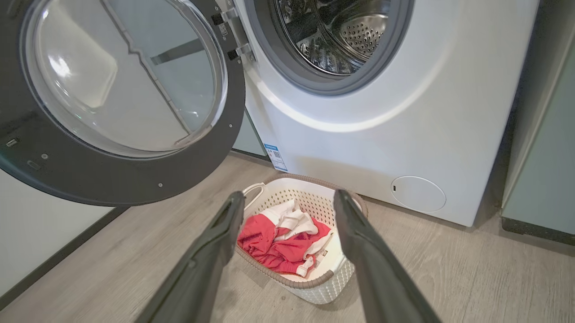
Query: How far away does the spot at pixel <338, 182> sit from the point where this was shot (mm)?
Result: 634 mm
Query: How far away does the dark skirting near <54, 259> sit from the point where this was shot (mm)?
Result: 862 mm
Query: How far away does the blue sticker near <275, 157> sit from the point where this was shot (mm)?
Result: 770 mm
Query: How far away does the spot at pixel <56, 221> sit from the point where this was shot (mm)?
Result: 891 mm
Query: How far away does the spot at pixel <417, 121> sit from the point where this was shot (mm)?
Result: 373 mm
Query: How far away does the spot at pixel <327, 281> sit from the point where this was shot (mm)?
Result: 326 mm
